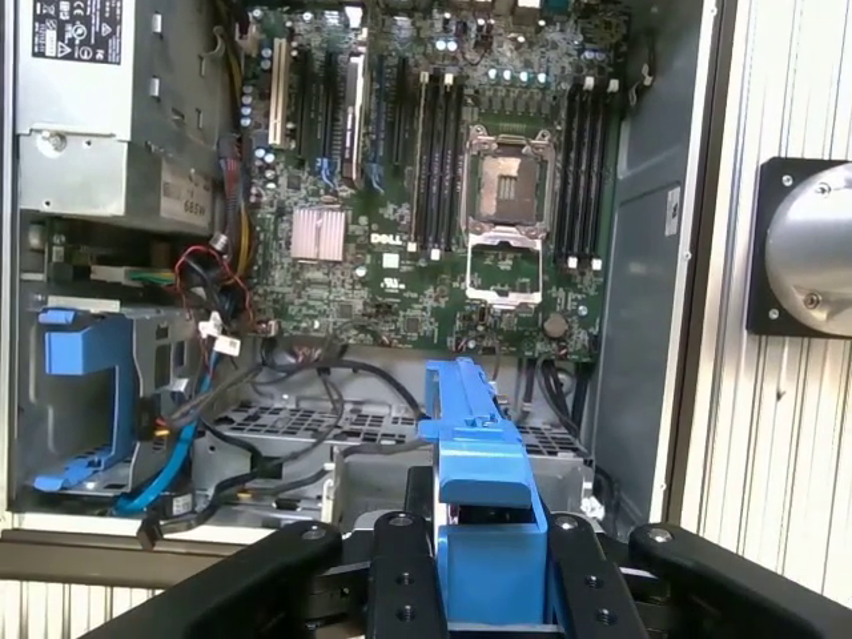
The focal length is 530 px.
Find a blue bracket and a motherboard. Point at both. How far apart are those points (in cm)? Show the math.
Blue bracket: at (493, 565), depth ≈ 10.4 cm
Motherboard: at (435, 143), depth ≈ 44.5 cm
Difference in the image plane ≈ 20.3 cm
Depth difference = 44.5 - 10.4 = 34.1 cm
Straight-line distance = sqrt(difference in the image plane^2 + depth difference^2) = sqrt(20.3^2 + 34.1^2) = 39.7 cm
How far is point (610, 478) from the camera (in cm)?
39.9
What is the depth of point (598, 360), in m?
0.465
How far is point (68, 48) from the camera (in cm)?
29.9
